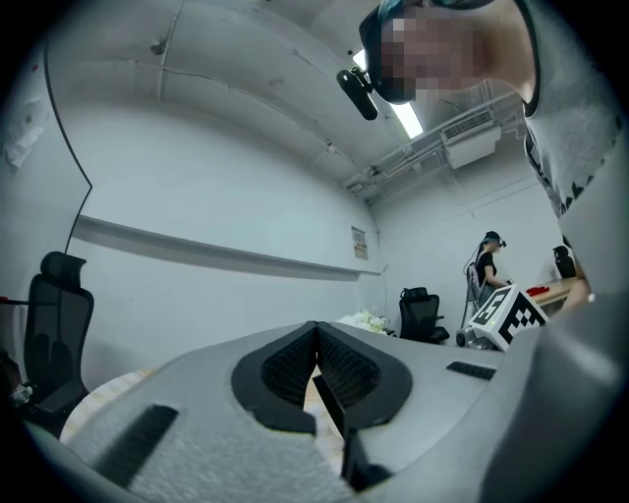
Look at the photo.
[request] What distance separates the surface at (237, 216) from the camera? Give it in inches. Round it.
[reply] 46
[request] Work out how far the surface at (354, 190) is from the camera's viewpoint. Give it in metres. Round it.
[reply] 2.55
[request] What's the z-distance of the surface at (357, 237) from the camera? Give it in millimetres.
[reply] 2281
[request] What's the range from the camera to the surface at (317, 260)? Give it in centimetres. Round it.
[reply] 162
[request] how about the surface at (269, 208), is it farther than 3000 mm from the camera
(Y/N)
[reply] N.
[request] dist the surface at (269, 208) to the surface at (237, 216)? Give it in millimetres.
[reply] 339
